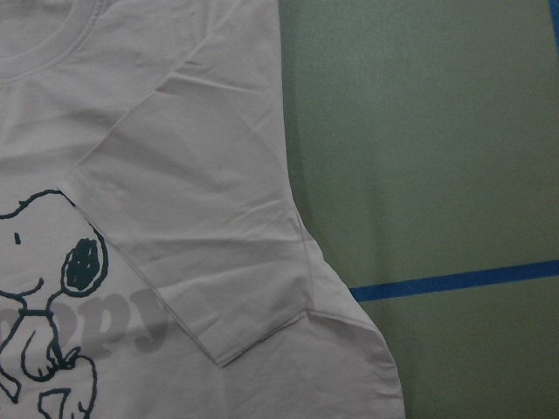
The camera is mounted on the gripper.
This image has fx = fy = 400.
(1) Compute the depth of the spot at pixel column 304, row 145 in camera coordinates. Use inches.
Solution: Looks like 11.0 inches.
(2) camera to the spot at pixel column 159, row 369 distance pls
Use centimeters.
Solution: Roughly 27.5 centimeters from the viewpoint.
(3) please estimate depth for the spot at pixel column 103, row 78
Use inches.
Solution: Roughly 11.5 inches.
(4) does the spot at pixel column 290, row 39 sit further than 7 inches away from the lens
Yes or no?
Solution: Yes
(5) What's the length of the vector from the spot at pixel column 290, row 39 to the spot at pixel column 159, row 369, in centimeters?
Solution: Somewhere around 24.6 centimeters.
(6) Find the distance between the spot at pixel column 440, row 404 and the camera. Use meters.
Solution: Around 0.261 meters.
